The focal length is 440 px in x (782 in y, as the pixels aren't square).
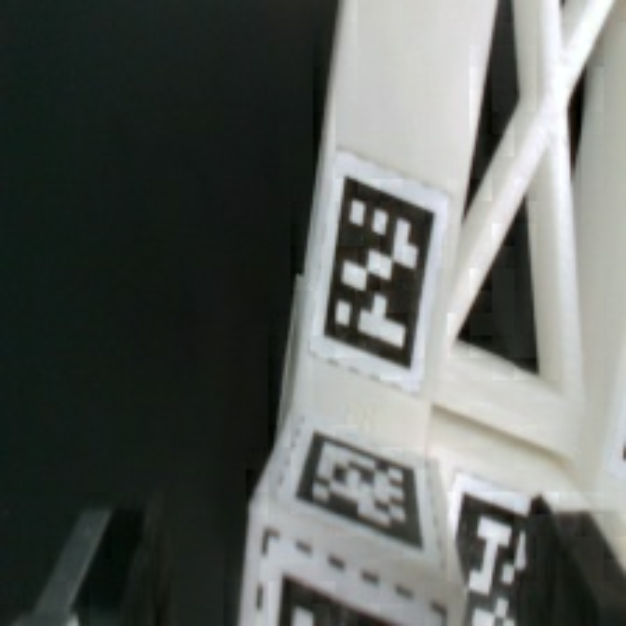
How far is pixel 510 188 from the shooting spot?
10.8 centimetres

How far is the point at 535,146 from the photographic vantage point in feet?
0.354

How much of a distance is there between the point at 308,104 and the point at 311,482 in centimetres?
12.9

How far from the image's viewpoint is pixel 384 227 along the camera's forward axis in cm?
9.8

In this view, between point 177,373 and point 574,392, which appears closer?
point 574,392

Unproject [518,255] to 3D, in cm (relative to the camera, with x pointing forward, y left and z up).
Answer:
(19.7, -8.9, 1.3)

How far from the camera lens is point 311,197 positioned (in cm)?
19.1

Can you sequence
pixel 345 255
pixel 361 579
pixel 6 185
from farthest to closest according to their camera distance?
pixel 6 185 → pixel 345 255 → pixel 361 579

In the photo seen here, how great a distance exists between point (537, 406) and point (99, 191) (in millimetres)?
171

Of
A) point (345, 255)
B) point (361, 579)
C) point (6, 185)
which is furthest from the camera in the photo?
point (6, 185)

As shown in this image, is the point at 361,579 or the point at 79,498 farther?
the point at 79,498

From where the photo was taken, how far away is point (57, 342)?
0.634ft

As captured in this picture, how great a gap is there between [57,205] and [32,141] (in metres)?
0.017

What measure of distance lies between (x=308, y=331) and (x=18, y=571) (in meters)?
0.183

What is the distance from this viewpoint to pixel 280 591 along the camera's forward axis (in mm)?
66

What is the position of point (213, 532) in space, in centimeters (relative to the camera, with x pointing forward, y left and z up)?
(20.5, 4.8, -5.8)

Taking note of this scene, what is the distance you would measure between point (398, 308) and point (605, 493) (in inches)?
2.34

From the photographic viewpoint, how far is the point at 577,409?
0.113 metres

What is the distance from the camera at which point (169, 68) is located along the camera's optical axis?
0.183 m

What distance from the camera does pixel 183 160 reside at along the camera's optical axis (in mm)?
187

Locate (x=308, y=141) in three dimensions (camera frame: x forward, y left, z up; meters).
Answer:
(0.188, 0.004, 0.040)

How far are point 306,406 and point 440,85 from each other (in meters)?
0.049

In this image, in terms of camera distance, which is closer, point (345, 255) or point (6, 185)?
point (345, 255)
